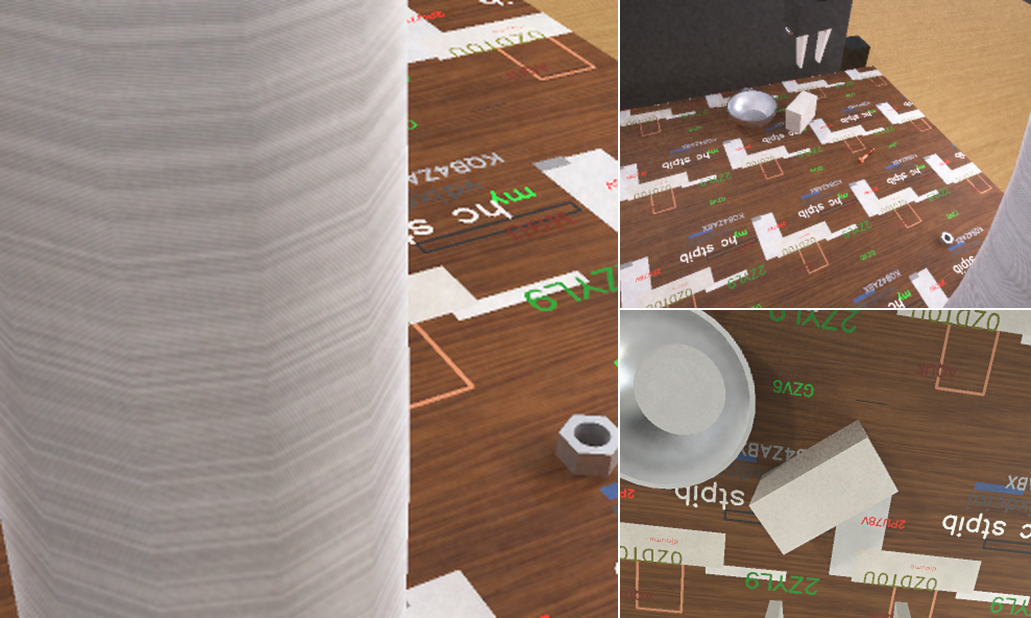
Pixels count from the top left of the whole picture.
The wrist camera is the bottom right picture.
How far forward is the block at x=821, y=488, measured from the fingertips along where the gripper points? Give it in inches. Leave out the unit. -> 3.9
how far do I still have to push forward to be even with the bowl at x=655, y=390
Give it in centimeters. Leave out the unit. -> 15.5
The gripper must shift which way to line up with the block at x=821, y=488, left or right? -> left
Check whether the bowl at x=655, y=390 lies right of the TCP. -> No
